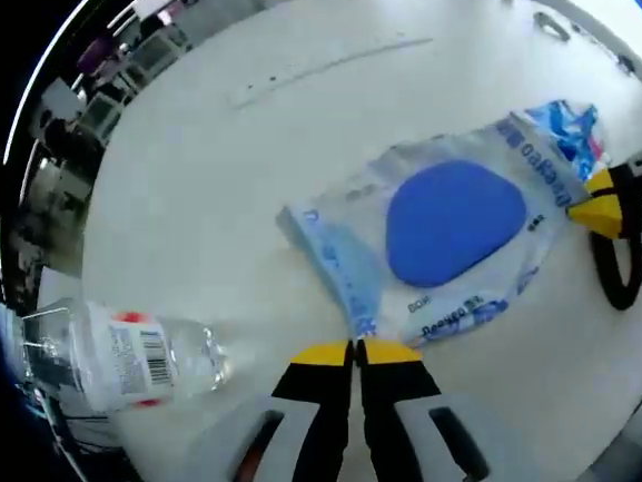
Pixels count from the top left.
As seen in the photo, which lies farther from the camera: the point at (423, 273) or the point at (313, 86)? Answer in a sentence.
I'd go with the point at (313, 86).

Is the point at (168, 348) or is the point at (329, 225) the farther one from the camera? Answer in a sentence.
The point at (329, 225) is more distant.

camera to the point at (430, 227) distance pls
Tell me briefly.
Around 0.136 meters.

